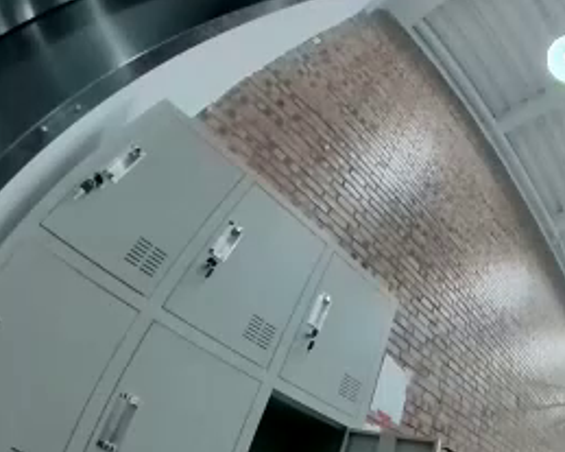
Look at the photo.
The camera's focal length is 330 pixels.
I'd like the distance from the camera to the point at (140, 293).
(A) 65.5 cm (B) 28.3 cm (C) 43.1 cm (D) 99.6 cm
(A)

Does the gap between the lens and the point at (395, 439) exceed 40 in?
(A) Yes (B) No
(B)

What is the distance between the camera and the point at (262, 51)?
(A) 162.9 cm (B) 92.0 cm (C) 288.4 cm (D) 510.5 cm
(A)

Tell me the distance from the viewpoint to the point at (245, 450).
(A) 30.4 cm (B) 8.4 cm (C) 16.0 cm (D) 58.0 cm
(D)

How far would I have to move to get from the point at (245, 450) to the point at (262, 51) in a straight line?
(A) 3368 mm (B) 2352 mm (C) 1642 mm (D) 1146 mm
(C)

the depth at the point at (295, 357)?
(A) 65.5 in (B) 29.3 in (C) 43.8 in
(B)

